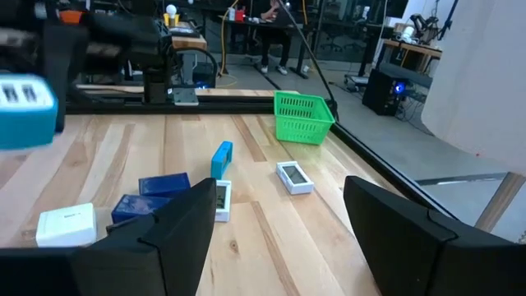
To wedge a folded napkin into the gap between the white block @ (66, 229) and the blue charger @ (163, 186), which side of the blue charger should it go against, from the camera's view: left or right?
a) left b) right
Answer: a) left
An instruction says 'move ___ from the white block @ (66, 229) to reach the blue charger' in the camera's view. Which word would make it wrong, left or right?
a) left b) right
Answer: a) left
